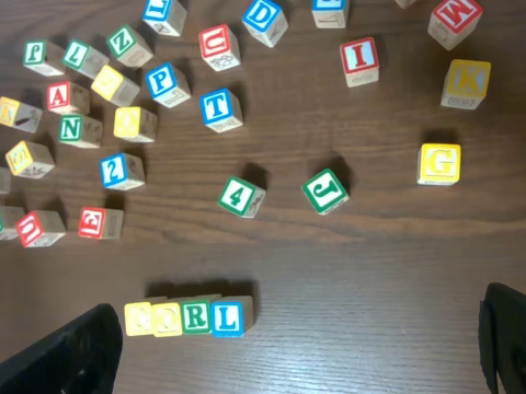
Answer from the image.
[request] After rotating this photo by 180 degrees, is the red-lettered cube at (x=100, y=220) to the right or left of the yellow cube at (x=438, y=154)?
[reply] right
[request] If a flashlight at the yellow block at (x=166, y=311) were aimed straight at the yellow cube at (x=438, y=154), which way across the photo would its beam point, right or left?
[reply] right
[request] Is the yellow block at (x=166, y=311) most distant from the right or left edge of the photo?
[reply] right
